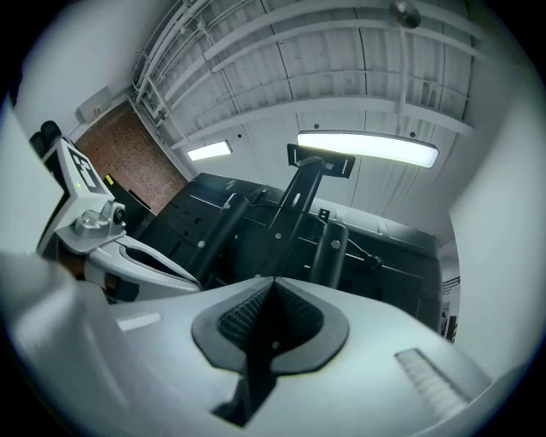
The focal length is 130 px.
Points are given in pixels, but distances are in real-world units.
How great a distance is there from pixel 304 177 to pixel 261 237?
0.199m

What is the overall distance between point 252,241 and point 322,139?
105.2 centimetres

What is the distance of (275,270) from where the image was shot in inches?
8.58

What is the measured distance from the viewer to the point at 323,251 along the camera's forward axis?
0.189 m

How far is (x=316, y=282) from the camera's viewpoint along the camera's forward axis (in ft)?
0.545

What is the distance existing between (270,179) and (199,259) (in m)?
2.060

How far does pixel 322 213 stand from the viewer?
13.82 inches

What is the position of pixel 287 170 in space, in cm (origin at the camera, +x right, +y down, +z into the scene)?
(15.3, -67.9, 183.2)

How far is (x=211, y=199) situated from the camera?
47.8 centimetres

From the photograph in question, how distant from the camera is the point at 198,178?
1.950 ft

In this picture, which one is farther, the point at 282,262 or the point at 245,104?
the point at 245,104

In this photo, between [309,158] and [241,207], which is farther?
[309,158]

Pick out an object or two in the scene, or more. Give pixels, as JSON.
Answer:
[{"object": "dark strand", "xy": [274, 287]}]

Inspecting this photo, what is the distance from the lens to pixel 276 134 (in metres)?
1.439

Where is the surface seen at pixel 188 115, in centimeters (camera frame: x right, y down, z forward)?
(-150.1, -171.9, 159.6)

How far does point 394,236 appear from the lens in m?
0.317

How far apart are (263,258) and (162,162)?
356.7 centimetres

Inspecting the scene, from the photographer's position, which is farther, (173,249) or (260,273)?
(173,249)
